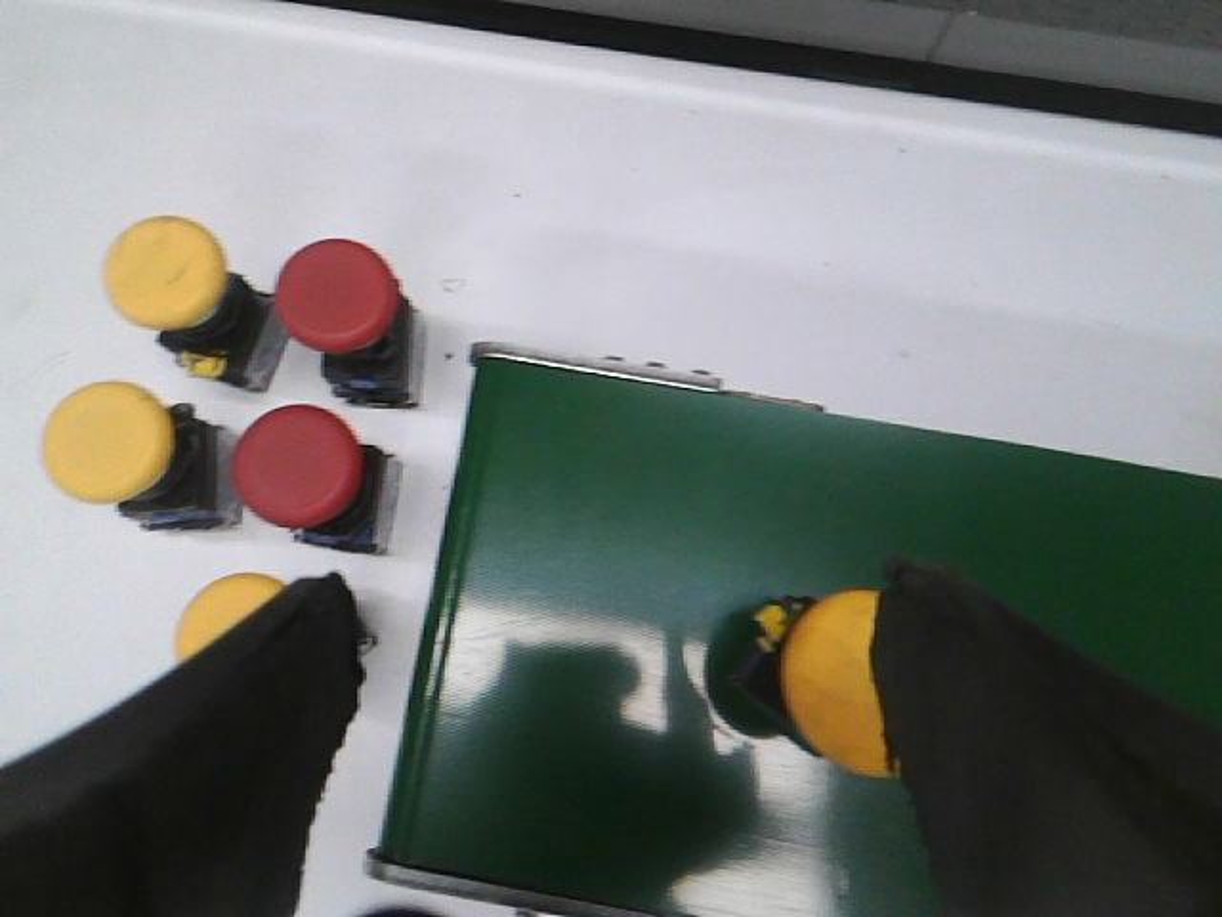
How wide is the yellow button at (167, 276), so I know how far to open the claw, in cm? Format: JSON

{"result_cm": 3.6}

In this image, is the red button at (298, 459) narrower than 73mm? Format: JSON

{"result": true}

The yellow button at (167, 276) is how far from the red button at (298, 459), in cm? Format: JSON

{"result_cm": 7.4}

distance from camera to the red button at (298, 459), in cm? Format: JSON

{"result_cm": 28.2}

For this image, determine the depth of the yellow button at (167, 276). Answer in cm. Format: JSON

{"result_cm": 29.6}

